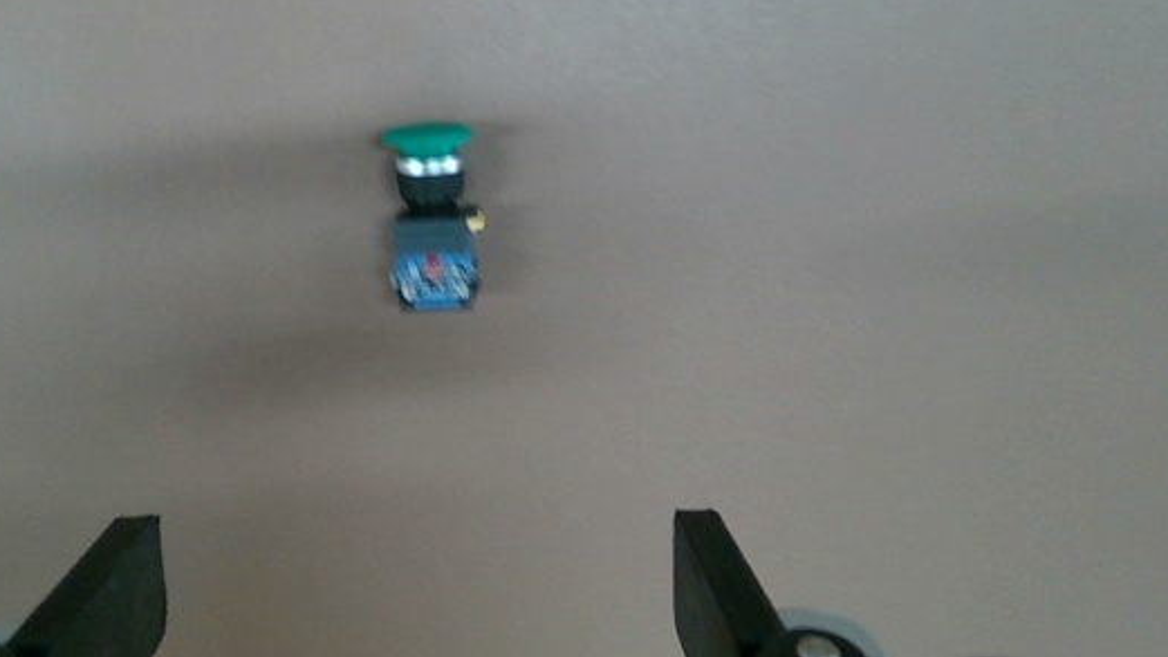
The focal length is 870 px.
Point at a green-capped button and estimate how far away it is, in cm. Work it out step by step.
Pixel: (422, 140)
Opposite edges: (384, 141), (467, 141)
Span in pixels = 467 − 384 = 83 px
True span ≈ 3.7 cm
Depth = focal length × true span / span in pixels = 870 × 3.7 / 83 = 38.8 cm
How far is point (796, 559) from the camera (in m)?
0.418
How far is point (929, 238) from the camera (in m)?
0.390
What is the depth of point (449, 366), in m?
0.408
